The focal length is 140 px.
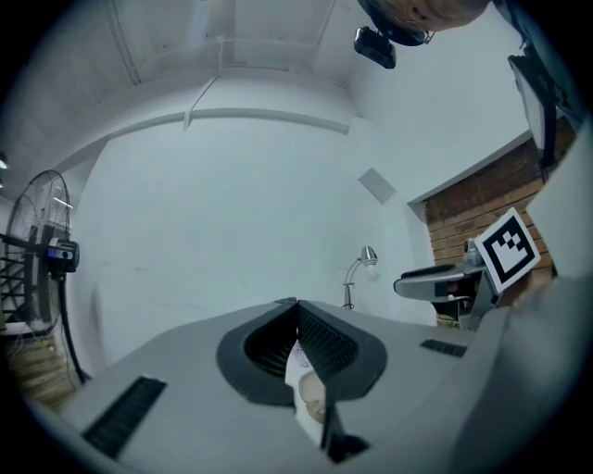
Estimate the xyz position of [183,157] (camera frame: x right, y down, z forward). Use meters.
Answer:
(-0.654, -0.449, 0.620)

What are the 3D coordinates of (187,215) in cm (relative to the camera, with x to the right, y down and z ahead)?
(-51.8, -9.4, 56.4)

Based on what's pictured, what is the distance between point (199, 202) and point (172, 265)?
32.0 cm

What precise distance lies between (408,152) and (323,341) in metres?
1.02

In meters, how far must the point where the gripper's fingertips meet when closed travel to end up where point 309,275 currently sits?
0.53

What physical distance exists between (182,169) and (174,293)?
64.0 centimetres

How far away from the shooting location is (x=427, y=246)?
2.135ft

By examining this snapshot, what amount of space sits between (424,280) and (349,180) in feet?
2.69

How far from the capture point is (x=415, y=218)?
683 mm

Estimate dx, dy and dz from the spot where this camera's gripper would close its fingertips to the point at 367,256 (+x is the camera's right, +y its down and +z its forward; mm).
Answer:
(227, 20, 325)

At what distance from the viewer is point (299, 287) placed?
602 mm

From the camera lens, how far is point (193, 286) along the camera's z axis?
0.50 metres

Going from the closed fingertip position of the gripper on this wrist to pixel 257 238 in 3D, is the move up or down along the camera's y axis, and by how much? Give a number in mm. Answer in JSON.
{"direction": "up", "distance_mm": 39}

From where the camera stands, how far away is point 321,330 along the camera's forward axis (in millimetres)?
75

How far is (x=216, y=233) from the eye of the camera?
0.58 metres

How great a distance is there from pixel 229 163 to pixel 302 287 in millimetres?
744

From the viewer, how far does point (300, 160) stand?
77.7 cm

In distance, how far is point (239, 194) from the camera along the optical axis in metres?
0.64

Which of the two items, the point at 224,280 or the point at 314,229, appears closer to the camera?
the point at 224,280

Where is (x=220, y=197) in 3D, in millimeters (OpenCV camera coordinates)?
(-368, -182, 620)

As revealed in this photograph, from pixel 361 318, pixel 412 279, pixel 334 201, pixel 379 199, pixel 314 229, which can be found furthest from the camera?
pixel 379 199

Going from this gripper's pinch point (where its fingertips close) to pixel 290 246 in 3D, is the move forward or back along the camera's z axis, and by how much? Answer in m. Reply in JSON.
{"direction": "forward", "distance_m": 0.529}

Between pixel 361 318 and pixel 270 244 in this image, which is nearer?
pixel 361 318

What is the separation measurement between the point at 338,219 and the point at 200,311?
794 mm

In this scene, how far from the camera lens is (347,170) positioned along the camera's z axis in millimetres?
845

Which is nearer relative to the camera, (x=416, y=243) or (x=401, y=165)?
(x=416, y=243)

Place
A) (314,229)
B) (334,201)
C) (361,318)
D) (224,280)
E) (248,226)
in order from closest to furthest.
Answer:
1. (361,318)
2. (224,280)
3. (248,226)
4. (314,229)
5. (334,201)
